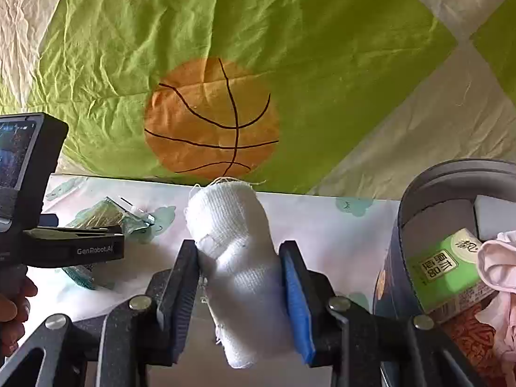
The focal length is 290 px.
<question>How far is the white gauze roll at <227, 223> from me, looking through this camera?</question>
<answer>roughly 11.7 cm</answer>
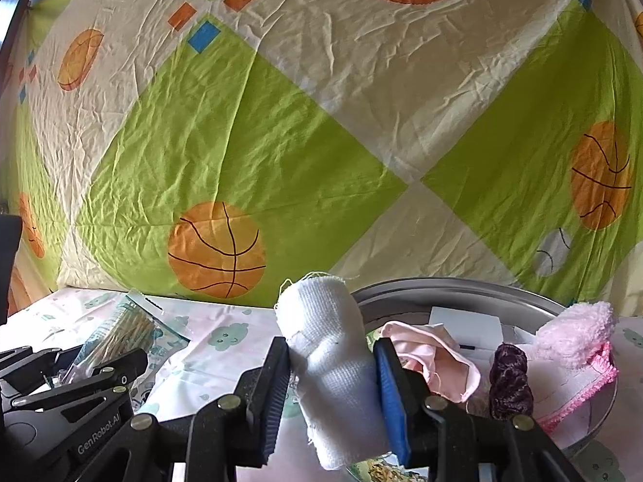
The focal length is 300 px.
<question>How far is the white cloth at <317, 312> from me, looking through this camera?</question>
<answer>roughly 11.8 cm</answer>
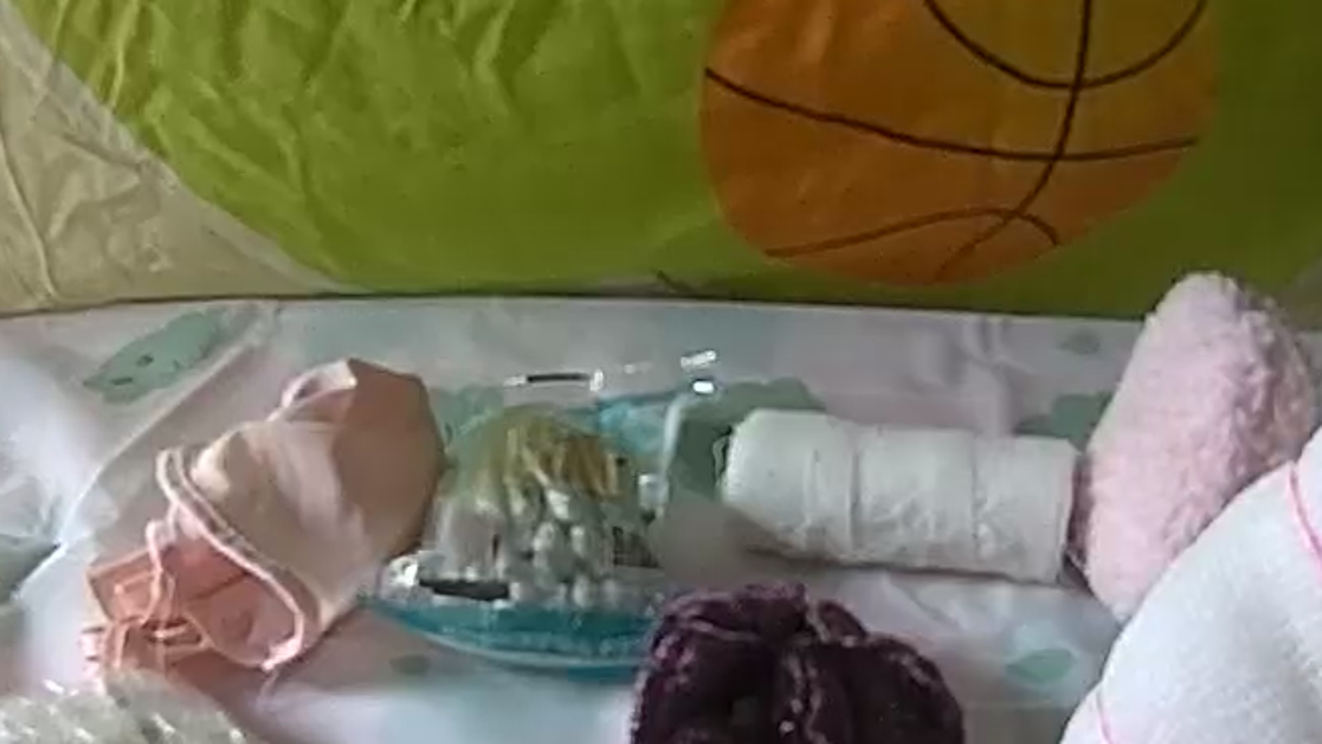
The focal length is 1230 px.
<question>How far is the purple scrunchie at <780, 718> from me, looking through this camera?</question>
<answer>roughly 20.2 cm</answer>
